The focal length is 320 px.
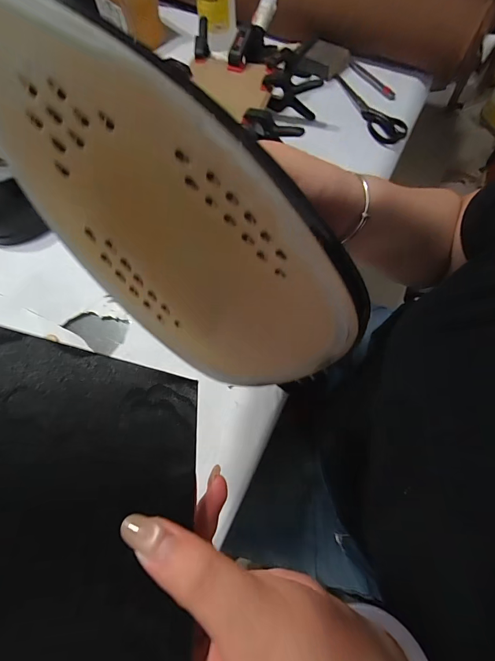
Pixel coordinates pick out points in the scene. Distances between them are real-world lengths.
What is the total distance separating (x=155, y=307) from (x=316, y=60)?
714 mm

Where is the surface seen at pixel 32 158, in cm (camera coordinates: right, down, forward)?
(-8.2, -6.6, 12.4)

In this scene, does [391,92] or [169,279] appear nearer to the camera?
[169,279]

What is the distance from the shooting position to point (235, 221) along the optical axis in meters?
0.135

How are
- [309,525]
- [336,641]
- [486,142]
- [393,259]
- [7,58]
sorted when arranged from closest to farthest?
1. [7,58]
2. [336,641]
3. [393,259]
4. [309,525]
5. [486,142]

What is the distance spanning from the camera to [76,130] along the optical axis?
117 millimetres

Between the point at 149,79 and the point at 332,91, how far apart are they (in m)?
0.682

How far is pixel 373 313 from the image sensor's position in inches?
25.17

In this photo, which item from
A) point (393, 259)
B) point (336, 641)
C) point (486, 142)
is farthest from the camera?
point (486, 142)

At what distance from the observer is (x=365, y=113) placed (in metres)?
0.614

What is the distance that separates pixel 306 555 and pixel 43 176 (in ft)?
1.884

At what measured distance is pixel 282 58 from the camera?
591mm

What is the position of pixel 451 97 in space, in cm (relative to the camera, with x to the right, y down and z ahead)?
(99.8, -113.6, 158.0)

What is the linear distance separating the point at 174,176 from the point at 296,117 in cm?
62.3

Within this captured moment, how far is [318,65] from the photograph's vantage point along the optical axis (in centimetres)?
63.9

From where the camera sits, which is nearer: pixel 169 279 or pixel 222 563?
pixel 222 563

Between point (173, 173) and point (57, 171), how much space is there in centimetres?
4.6

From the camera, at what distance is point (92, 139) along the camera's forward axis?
4.66 inches

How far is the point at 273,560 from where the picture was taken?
1.654 feet

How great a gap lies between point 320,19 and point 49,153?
822 mm

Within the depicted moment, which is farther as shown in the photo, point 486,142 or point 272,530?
point 486,142

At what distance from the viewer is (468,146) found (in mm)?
1556

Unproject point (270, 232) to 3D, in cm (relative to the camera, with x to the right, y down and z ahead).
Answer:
(1.0, -4.1, 13.7)
